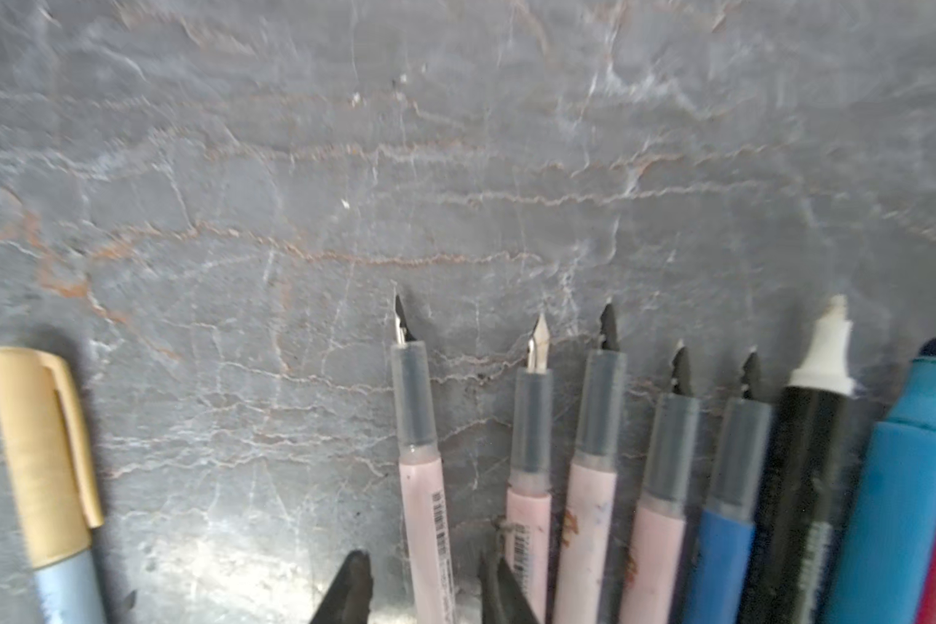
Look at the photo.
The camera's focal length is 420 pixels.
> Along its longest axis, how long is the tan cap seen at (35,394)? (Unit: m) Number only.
0.055
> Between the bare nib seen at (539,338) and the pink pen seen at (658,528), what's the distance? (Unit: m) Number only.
0.057
